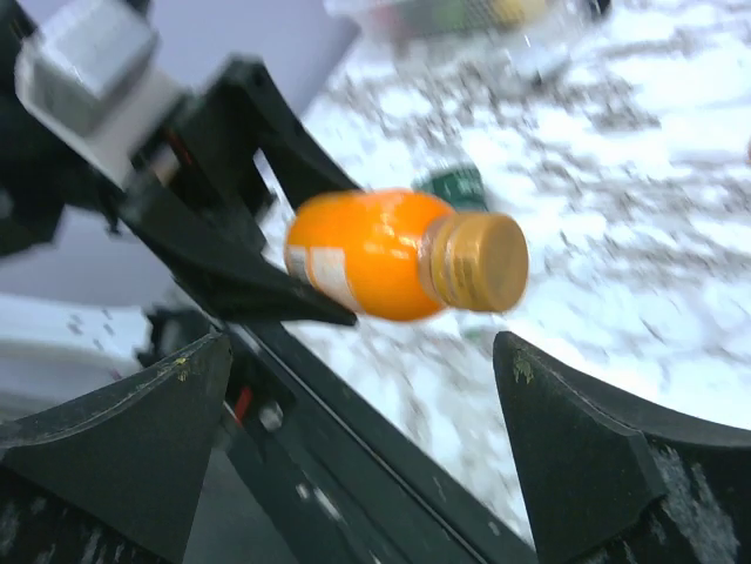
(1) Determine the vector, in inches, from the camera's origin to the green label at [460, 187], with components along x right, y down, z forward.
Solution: (3.3, -3.9, 18.4)
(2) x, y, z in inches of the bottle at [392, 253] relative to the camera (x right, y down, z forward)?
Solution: (0.2, -0.5, 7.5)
